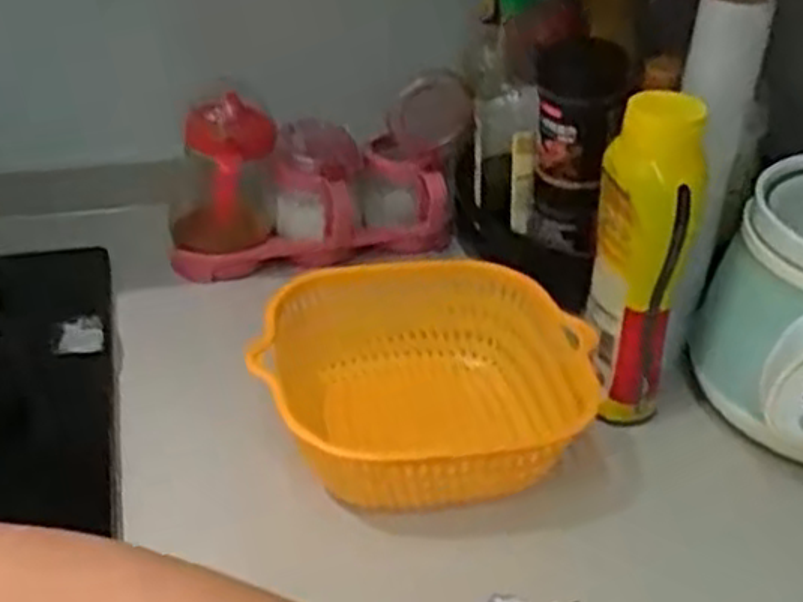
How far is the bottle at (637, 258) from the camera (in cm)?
74.3
